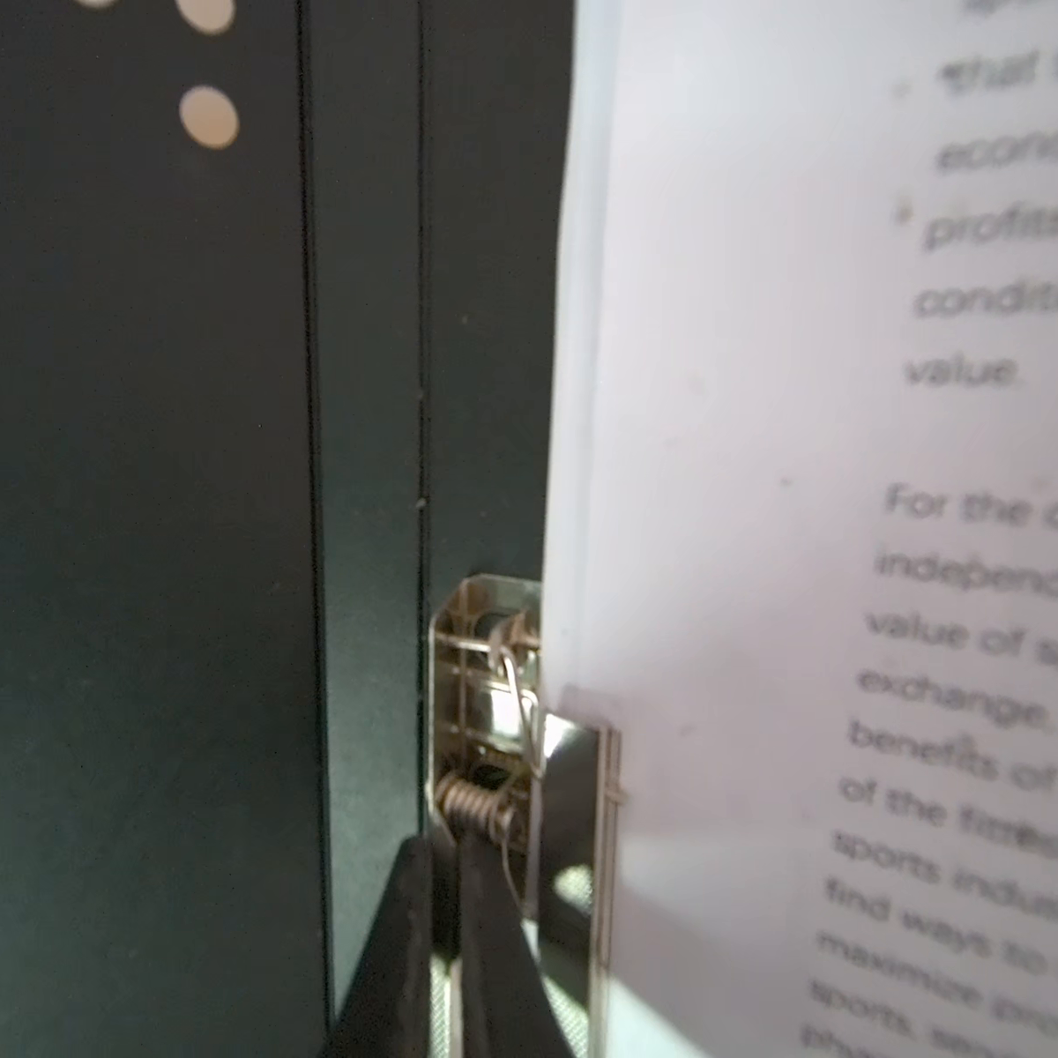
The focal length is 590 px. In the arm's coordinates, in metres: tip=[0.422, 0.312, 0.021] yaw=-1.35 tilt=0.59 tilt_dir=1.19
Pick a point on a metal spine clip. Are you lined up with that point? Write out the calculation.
Metal spine clip: pixel (487, 697)
Going straight down, the gripper lands at: (435, 869)
Gap right in the image ≈ 0.006 m
Gap up in the image ≈ 0.026 m
Image right, in the arm's axes = (cos(yaw), sin(yaw)) = (cos(-1.35), sin(-1.35)) = (0.219, -0.976)
Image up, in the arm's axes = (-sin(yaw), cos(yaw)) = (0.976, 0.219)
Move = gap right × image right + gap up × image up = 0.006 × (0.219, -0.976) + 0.026 × (0.976, 0.219) = (0.027, 0.000) m
Goal = tip + move = (0.422, 0.312) + (0.027, 0.000) = (0.449, 0.312) m
Distance to move = √(0.027² + 0.000²) = 0.027 m
Lined up (within 0.02 m)? 0.027 ≥ 0.02, so no
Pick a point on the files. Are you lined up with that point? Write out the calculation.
Files: pixel (886, 459)
Going straight down, the gripper lands at: (435, 869)
Gap right in the image ≈ 0.054 m
Gap up in the image ≈ 0.062 m
Image right, in the arm's axes = (cos(yaw), sin(yaw)) = (cos(-1.35), sin(-1.35)) = (0.219, -0.976)
Image up, in the arm's axes = (-sin(yaw), cos(yaw)) = (0.976, 0.219)
Move = gap right × image right + gap up × image up = 0.054 × (0.219, -0.976) + 0.062 × (0.976, 0.219) = (0.072, -0.039) m
Goal = tip + move = (0.422, 0.312) + (0.072, -0.039) = (0.494, 0.273) m
Distance to move = √(0.072² + (-0.039)²) = 0.082 m
Lined up (within 0.02 m)? 0.082 ≥ 0.02, so no
